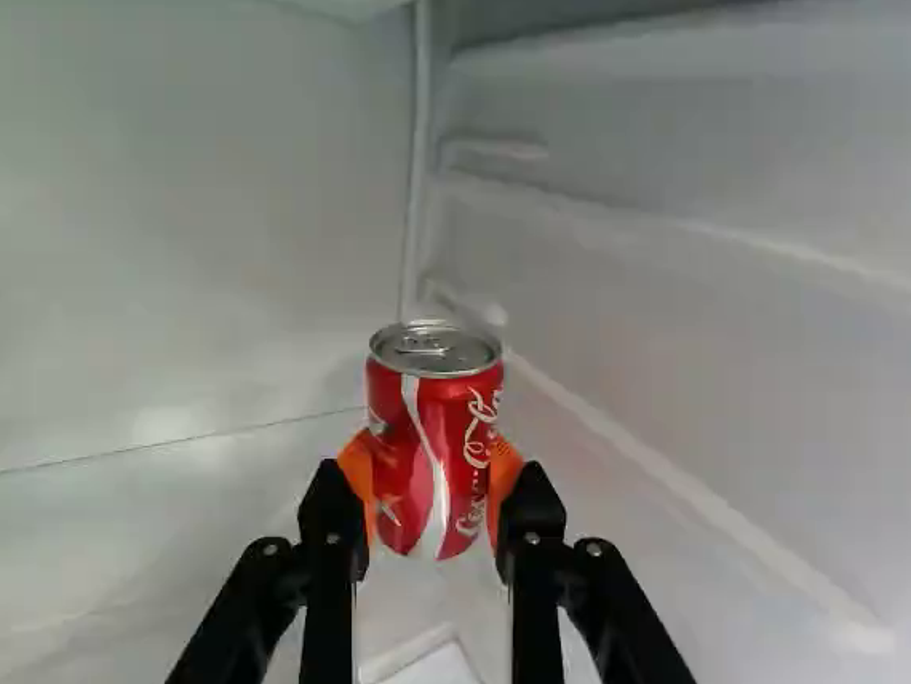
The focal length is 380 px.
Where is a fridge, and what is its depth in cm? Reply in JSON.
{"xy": [184, 189], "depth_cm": 19.0}
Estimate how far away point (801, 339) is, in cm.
10.8
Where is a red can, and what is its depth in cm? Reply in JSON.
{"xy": [437, 373], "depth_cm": 13.5}
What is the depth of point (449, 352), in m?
0.149
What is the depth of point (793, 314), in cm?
10.8
